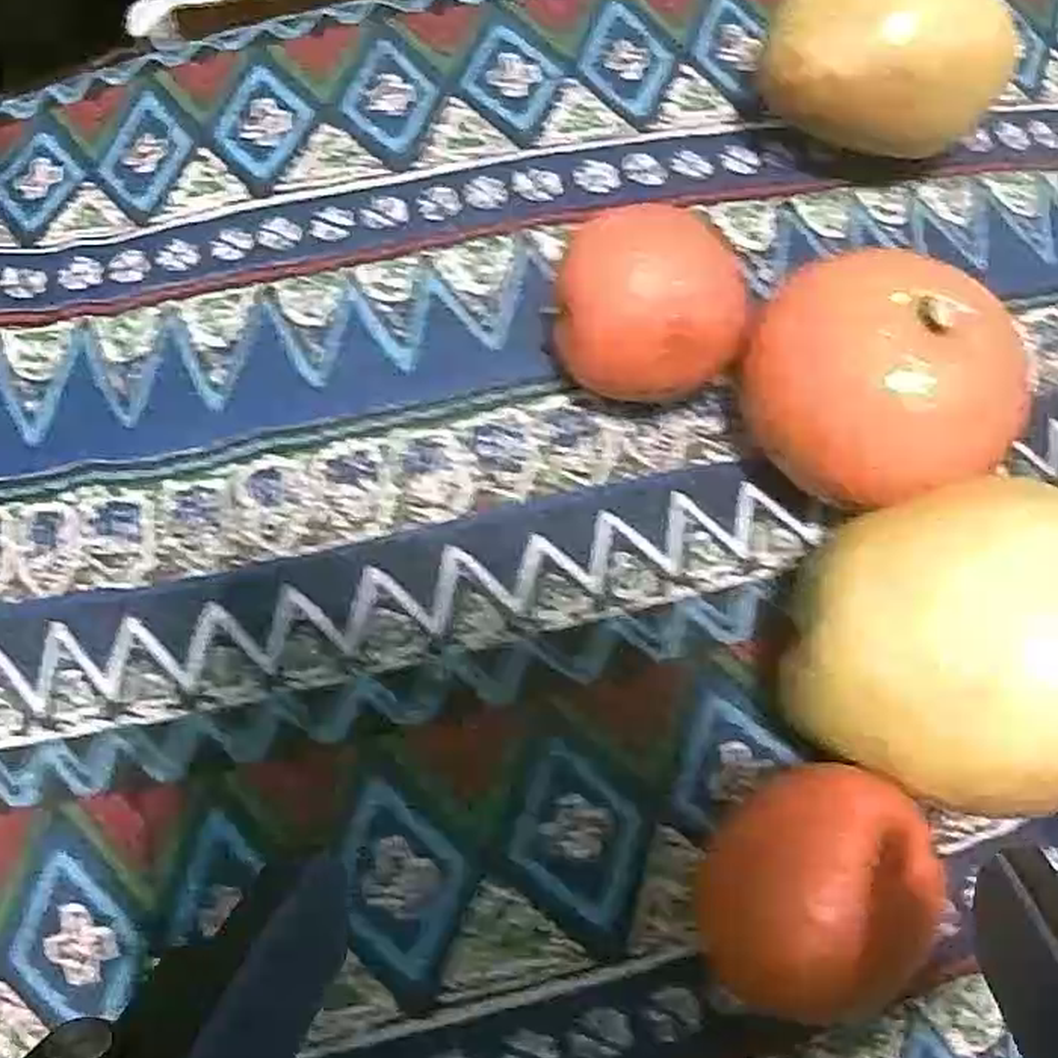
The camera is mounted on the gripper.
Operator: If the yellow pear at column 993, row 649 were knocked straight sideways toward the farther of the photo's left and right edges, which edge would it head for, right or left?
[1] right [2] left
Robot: 2
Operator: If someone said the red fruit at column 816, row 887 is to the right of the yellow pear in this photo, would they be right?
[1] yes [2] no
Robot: 2
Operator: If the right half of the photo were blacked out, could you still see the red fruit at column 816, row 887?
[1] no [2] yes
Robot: 1
